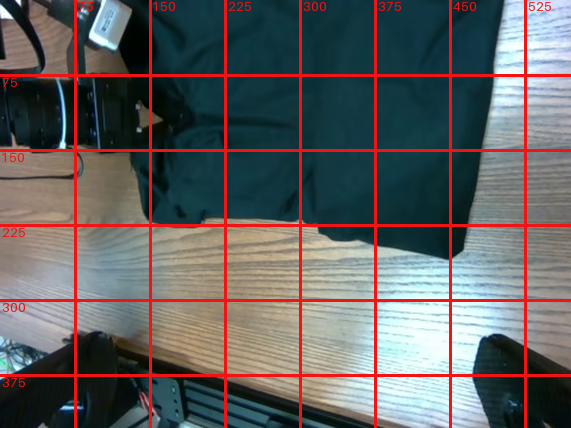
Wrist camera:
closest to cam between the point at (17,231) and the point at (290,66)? point at (290,66)
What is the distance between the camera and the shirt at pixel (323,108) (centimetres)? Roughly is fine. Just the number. 33
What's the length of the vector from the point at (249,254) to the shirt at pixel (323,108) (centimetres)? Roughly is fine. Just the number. 18
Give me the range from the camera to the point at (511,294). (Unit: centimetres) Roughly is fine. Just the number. 31
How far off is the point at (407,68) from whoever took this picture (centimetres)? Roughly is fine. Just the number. 29
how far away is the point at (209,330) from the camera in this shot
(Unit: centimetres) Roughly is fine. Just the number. 49
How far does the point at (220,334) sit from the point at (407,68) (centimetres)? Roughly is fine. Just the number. 37
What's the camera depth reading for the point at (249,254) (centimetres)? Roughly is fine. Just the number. 43
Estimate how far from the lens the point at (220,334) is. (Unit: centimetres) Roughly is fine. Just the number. 48
